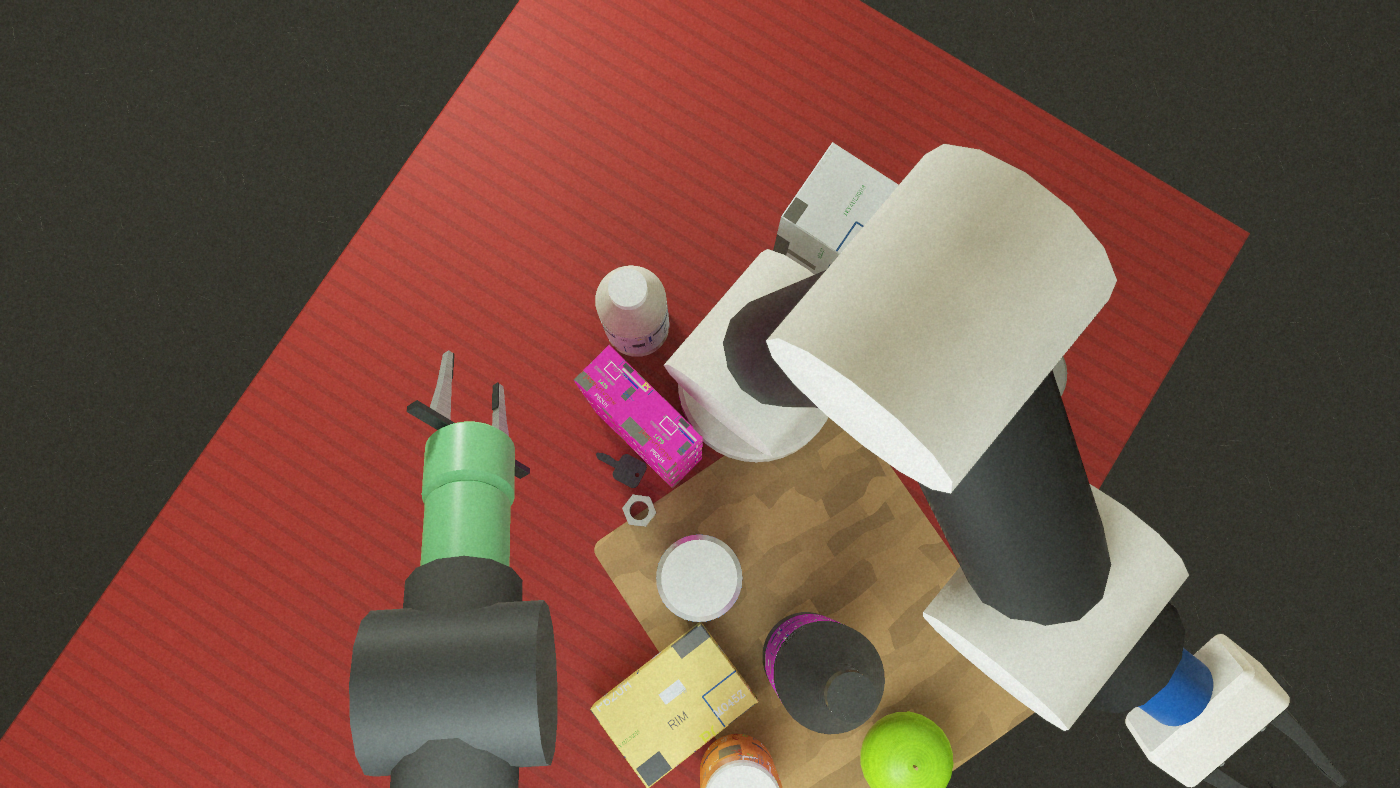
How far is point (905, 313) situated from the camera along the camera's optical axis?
1.549 feet

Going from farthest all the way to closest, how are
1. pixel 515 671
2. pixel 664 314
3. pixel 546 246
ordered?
pixel 546 246
pixel 664 314
pixel 515 671

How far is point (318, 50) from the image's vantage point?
194.4 cm

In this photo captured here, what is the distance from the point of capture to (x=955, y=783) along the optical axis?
5.841 ft

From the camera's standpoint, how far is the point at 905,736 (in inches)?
36.80

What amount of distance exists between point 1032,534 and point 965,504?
0.042 metres

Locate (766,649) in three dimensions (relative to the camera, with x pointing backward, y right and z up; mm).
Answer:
(-961, 54, -209)

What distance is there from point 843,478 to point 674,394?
0.544ft

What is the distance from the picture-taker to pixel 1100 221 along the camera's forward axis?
3.478ft

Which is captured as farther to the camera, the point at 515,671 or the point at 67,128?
the point at 67,128

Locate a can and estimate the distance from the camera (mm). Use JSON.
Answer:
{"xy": [699, 578], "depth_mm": 894}

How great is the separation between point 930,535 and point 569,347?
35.7 centimetres

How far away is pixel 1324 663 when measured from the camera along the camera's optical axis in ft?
5.925

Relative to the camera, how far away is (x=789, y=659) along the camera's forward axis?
811 millimetres

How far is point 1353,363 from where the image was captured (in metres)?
1.872

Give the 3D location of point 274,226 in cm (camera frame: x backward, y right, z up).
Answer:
(-190.2, -69.0, 27.2)

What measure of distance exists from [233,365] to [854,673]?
4.746 feet

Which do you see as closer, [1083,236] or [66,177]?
[1083,236]
